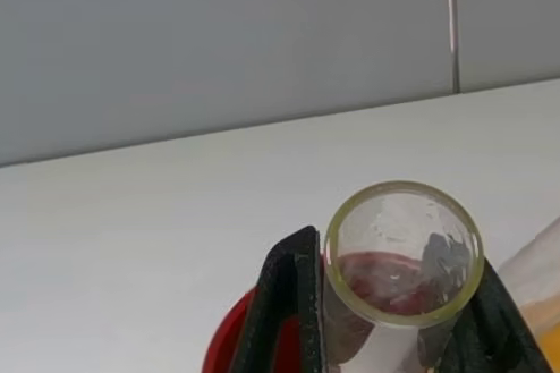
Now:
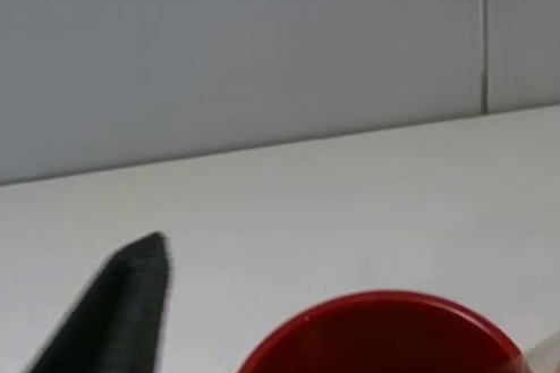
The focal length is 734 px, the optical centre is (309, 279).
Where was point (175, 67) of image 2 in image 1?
[157, 51]
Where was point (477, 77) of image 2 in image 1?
[448, 59]
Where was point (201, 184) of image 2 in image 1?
[185, 164]
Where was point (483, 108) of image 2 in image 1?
[455, 87]
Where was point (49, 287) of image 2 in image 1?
[40, 265]
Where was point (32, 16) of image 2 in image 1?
[19, 3]
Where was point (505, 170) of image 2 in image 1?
[475, 146]
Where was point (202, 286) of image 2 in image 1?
[187, 260]
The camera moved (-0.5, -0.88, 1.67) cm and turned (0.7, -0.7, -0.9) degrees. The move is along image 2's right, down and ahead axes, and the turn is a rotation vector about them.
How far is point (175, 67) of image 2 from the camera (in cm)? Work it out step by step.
Match in image 1: (157, 51)
Lens distortion: small
Without the rotation = (157, 51) rotated by (-0.7, 0.7, 0.9) degrees = (170, 59)
Disparity in y = 59 - 67 = -8 px, too small to triangulate
Estimated depth ≈ 36.5 cm
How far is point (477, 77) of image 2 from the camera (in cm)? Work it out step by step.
Match in image 1: (448, 59)
Lens distortion: small
Without the rotation = (448, 59) rotated by (-0.7, 0.7, 0.9) degrees = (460, 70)
Disparity in x = 460 - 477 = -17 px
Pixels from centre = 460 - 309 = 151 px
Depth = (focal length · move right - pixels from centre · move ahead) / disparity = (734 · (-0.5) - 151 · 1.67) / (-17) = (-367 - 252.17) / (-17) = -619.17 / (-17) = 36.4 cm
